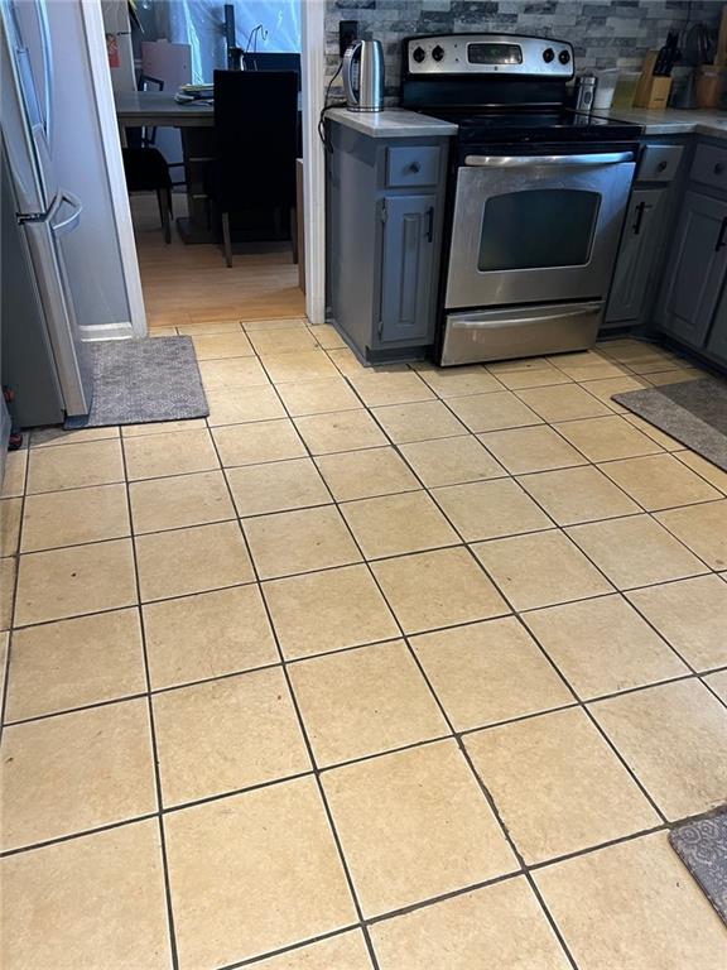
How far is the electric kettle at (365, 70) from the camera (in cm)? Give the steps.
Edge pixels: (364, 39), (364, 111)
Physical size: about 26.6 cm
Size in pixels = 111 - 39 = 72 px
Focal length: about 720 px
Distance = focal length * physical size / size in pixels = 720 * 26.6 / 72 = 266.0 cm
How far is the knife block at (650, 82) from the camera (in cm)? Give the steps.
Edge pixels: (657, 53), (646, 109)
Physical size: about 24.7 cm
Size in pixels = sqrt((657 - 646)^2 + (109 - 53)^2) = 57 px
Distance = focal length * physical size / size in pixels = 720 * 24.7 / 57 = 312.0 cm
